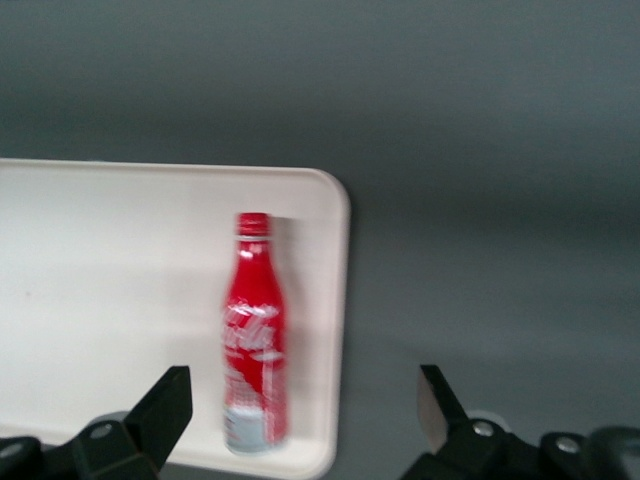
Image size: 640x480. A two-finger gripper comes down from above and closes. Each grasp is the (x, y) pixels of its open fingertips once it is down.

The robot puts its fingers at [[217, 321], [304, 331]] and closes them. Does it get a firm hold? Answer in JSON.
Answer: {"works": true}

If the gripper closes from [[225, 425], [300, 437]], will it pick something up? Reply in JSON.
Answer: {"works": false, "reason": "off_balance"}

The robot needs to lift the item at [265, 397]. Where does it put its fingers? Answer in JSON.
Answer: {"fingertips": [[221, 329], [299, 333]]}

